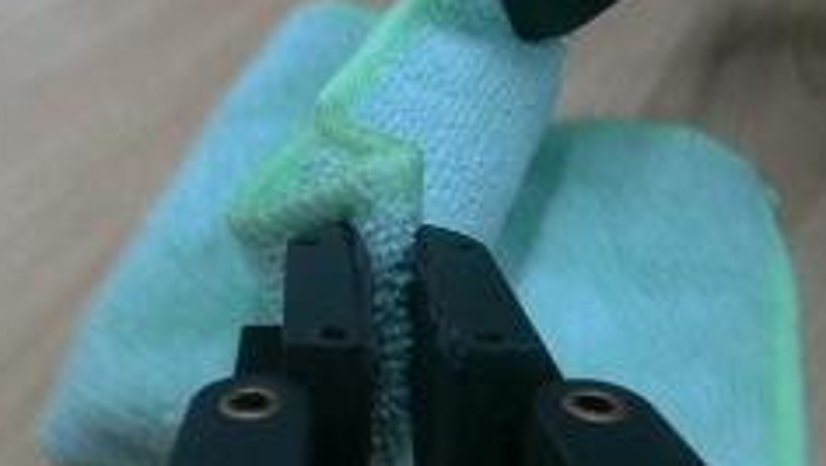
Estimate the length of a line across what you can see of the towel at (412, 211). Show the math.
Actual size ≈ 14.6 cm
Edge pixels: (163, 195), (778, 236)
Size in the image = sqrt((778 - 163)^2 + (236 - 195)^2) = 616 px
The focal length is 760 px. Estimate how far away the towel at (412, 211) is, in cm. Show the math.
Distance from the camera = focal length * actual size / size in the image = 760 * 14.6 / 616 = 18.0 cm
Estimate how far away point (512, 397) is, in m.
0.08
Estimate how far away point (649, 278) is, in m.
0.17
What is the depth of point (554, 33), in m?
0.15
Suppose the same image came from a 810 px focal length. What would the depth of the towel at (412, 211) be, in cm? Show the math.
Distance from the camera = focal length * actual size / size in the image = 810 * 14.6 / 616 = 19.2 cm
